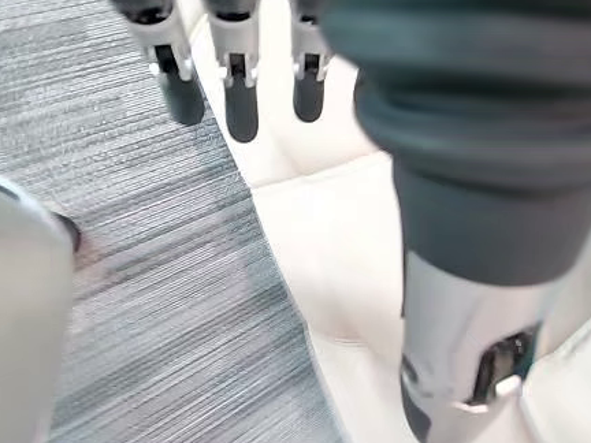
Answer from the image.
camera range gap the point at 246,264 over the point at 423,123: 0.56 m.
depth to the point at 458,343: 0.07 m.
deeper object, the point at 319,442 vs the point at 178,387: The point at 319,442.
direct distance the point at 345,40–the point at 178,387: 0.60 m.
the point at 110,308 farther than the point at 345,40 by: 0.49 m.
